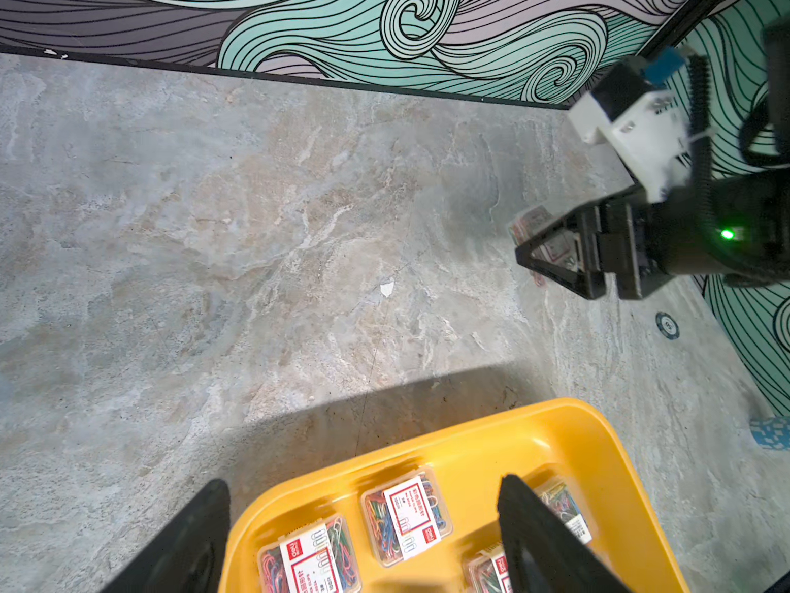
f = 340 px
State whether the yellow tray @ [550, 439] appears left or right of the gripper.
right
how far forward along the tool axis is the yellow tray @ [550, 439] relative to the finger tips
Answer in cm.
19.4
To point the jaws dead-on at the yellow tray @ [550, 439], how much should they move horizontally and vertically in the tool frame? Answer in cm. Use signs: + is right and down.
[19.8, 20.2]
